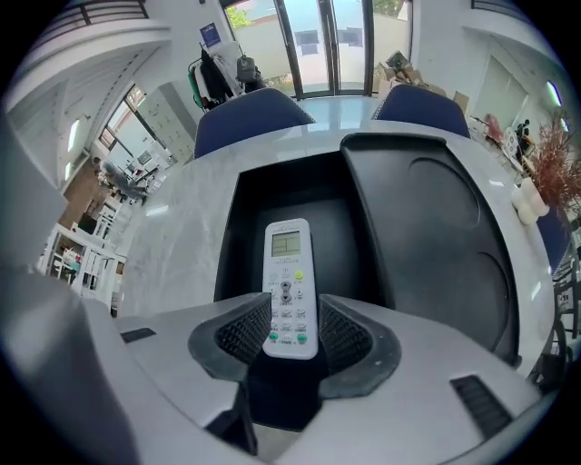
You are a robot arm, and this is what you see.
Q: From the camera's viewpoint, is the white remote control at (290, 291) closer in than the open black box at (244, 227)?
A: yes
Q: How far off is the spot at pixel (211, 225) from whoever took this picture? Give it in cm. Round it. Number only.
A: 20
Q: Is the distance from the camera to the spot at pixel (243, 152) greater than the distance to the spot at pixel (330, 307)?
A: yes
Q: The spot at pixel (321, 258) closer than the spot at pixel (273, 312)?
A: no
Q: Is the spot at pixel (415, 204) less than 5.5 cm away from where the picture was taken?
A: no
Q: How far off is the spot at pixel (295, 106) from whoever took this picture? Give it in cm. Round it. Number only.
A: 33
